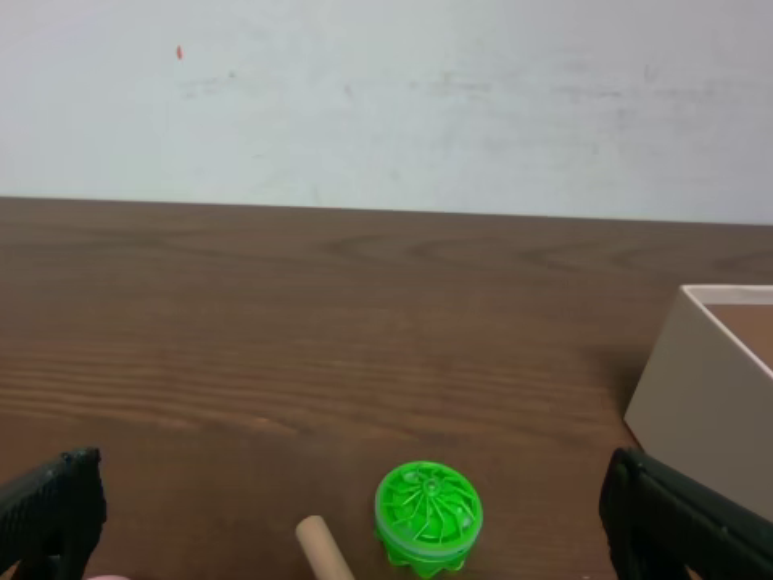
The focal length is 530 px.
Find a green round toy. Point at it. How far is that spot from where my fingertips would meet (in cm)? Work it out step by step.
Where the fingertips would meet: at (339, 476), depth ≈ 9.5 cm
Green round toy: at (429, 514), depth ≈ 24.2 cm
Ahead = object depth - fingertip depth = 24.2 - 9.5 = 14.7 cm
Right of the fingertips ≈ 4.0 cm
Down from the fingertips ≈ 7.0 cm
Total distance = sqrt(ahead^2 + right^2 + down^2) = sqrt(14.7^2 + 4.0^2 + 7.0^2) = 16.8 cm
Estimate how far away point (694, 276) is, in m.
0.50
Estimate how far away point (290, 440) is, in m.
0.31
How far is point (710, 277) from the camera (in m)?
0.49
